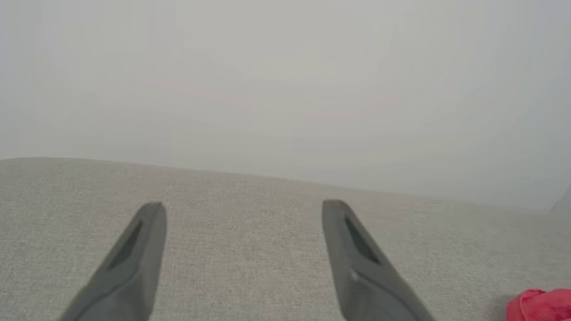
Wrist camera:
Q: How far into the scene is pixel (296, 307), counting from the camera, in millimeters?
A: It's about 312 mm away.
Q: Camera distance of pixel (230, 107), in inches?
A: 24.1 in or so.
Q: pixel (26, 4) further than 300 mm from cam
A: yep
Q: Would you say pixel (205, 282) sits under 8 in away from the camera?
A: nope
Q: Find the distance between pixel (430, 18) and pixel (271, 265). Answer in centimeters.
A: About 42.4 cm, straight-line.
